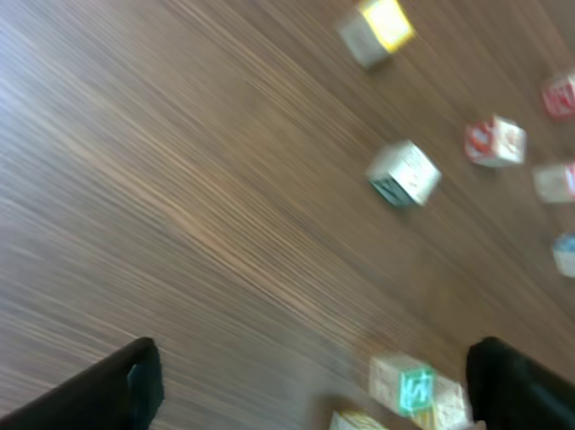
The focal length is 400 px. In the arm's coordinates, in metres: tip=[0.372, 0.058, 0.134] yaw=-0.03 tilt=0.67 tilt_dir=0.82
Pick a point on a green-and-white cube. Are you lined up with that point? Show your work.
Green-and-white cube: pixel (402, 377)
Where the gripper would land if it went straight down: (198, 283)
Offset right in the image ≈ 0.128 m
Offset up in the image ≈ -0.066 m
Image right, in the arm's axes = (cos(yaw), sin(yaw)) = (cos(-0.03), sin(-0.03)) = (1.000, -0.030)
Image up, in the arm's axes = (-sin(yaw), cos(yaw)) = (0.030, 1.000)
Move = offset right * image right + offset up * image up = 0.128 * (1.000, -0.030) + (-0.066) * (0.030, 1.000) = (0.126, -0.070) m
Target = tip + move = (0.372, 0.058) + (0.126, -0.070) = (0.498, -0.012) m
Length of the move = sqrt(0.126^2 + (-0.070)^2) = 0.144 m
Lined up (within 0.02 m)? 0.144 >= 0.02, so no
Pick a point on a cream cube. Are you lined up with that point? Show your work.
Cream cube: pixel (405, 176)
Where the gripper would land if it went straight down: (198, 283)
Offset right in the image ≈ 0.128 m
Offset up in the image ≈ 0.068 m
Image right, in the arm's axes = (cos(yaw), sin(yaw)) = (cos(-0.03), sin(-0.03)) = (1.000, -0.030)
Image up, in the arm's axes = (-sin(yaw), cos(yaw)) = (0.030, 1.000)
Move = offset right * image right + offset up * image up = 0.128 * (1.000, -0.030) + 0.068 * (0.030, 1.000) = (0.130, 0.064) m
Target = tip + move = (0.372, 0.058) + (0.130, 0.064) = (0.502, 0.122) m
Length of the move = sqrt(0.130^2 + 0.064^2) = 0.145 m
Lined up (within 0.02 m)? 0.145 >= 0.02, so no
